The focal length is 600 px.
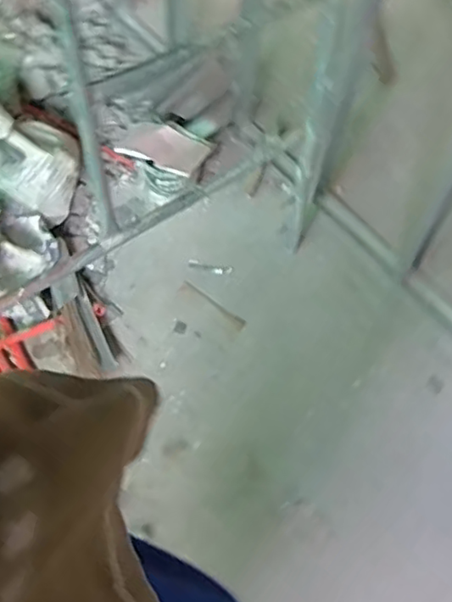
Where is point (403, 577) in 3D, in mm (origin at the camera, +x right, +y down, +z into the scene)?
(414, 645, 1464)

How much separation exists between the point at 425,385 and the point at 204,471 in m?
0.645

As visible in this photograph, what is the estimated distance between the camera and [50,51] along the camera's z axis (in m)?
2.132

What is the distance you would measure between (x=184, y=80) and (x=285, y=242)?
0.749 metres

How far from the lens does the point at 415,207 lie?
66.03 inches

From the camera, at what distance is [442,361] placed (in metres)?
1.672

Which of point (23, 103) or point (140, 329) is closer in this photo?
point (140, 329)

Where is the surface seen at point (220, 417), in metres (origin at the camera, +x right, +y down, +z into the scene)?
(-0.014, 0.304, 1.608)

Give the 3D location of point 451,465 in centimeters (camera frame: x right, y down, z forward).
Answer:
(57.3, 41.5, 157.9)

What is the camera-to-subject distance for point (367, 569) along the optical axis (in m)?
1.487

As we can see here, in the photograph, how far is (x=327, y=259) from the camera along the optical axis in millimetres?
1799

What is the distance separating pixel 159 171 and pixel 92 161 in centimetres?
74.4

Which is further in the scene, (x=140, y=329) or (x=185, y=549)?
(x=140, y=329)

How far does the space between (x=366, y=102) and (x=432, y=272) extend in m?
0.829

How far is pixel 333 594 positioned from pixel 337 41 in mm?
1256

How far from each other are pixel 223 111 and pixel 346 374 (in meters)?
1.004

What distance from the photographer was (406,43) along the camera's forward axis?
7.932 feet

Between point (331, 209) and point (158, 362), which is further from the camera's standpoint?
point (331, 209)

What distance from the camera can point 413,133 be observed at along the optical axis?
2.123 metres

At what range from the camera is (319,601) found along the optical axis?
1445mm

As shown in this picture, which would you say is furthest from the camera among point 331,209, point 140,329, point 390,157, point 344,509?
point 390,157

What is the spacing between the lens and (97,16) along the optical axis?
7.553ft

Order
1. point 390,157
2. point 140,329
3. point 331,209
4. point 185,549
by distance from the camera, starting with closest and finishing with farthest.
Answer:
1. point 185,549
2. point 140,329
3. point 331,209
4. point 390,157
